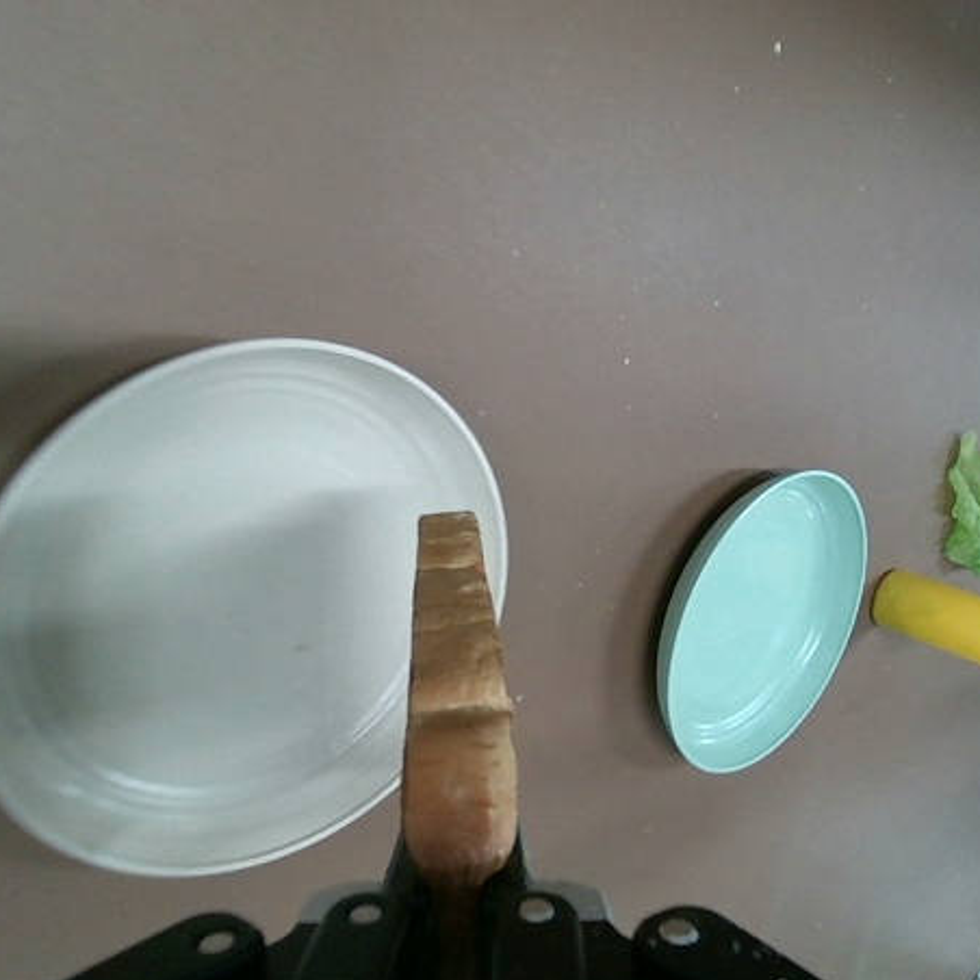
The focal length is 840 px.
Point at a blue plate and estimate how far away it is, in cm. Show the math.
Position in the image: (766, 595)
Endpoints: (689, 760), (832, 475)
Apparent size = sqrt((832 - 689)**2 + (760 - 475)**2) = 319 px
True size ~ 19.9 cm
Depth = focal length * true size / apparent size = 840 * 19.9 / 319 = 52.4 cm
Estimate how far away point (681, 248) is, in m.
0.414
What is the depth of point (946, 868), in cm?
103.5
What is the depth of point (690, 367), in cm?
44.4
